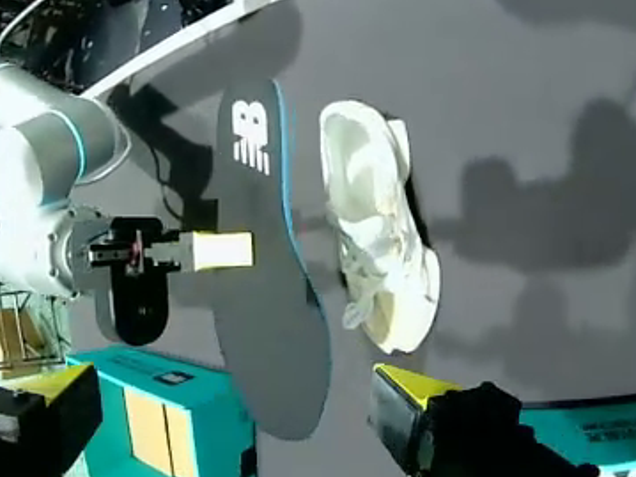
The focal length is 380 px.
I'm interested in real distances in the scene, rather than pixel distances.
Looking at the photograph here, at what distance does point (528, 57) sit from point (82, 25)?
3.07m

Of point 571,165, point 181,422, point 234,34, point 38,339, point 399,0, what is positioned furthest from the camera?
point 38,339

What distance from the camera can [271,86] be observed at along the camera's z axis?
0.796ft

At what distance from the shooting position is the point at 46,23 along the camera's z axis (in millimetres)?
2154

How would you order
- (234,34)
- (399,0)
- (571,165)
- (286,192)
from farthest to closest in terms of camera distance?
(234,34) > (399,0) > (571,165) > (286,192)

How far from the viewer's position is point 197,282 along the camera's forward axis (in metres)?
0.61

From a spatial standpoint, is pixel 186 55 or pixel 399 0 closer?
pixel 399 0

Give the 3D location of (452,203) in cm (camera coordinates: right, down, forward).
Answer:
(16.3, -4.1, 43.0)

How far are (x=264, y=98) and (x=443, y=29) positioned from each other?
1.063 feet

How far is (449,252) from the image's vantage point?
1.420ft

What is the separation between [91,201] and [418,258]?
29.53 inches

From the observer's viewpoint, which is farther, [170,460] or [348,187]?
[170,460]

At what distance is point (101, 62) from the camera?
199.4cm

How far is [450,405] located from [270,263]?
18.0cm

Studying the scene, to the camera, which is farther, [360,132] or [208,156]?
[208,156]

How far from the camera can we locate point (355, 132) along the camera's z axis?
1.321 feet

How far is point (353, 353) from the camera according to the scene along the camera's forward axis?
1.595ft

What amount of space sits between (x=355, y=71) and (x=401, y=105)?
0.08m

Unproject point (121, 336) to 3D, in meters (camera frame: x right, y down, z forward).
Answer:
(-0.157, 0.081, 0.268)

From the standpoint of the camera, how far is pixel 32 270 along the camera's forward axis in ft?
0.97

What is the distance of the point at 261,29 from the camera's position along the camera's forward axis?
0.55m

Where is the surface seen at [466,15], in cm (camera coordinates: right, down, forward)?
(21.0, -28.7, 40.4)

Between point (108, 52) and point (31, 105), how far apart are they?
217.8 centimetres
